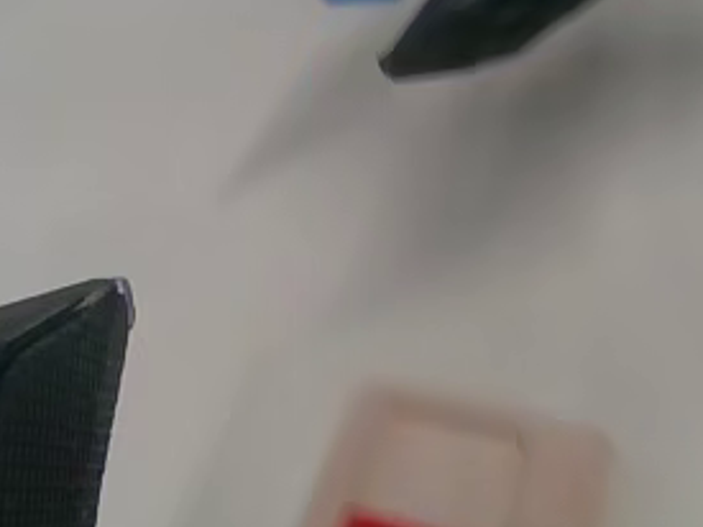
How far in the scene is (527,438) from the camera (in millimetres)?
241

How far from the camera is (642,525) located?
0.224 meters

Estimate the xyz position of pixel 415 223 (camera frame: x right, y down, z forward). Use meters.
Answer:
(0.020, -0.012, 0.304)

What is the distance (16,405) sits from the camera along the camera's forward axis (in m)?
0.076

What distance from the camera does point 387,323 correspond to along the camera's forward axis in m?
0.273

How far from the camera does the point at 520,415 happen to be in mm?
247

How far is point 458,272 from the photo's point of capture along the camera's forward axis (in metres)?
0.288

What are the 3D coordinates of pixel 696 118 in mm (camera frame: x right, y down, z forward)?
(120, -50, 343)

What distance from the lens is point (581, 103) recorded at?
34.9 centimetres

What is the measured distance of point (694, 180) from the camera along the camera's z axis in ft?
1.044

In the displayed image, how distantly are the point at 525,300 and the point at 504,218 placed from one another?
0.036 metres

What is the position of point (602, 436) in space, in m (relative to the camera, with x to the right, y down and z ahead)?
(0.061, 0.042, 0.242)

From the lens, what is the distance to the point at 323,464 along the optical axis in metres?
0.238
